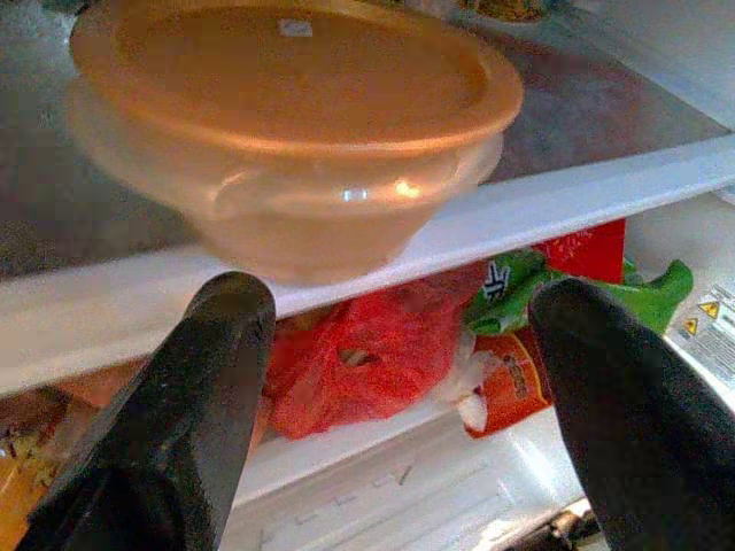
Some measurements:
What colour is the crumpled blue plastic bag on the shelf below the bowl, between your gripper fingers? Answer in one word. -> Red
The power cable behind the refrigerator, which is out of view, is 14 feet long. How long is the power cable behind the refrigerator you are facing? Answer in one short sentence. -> The power cable is 14 feet long.
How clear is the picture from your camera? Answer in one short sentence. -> The picture is grainy and somewhat soft, with little fine detail.
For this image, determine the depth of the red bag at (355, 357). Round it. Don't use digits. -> eleven inches
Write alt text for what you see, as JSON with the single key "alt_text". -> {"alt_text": "Two black gripper fingers in front of refrigerator shelves, with an orange-lidded bowl above and red and green packages below."}
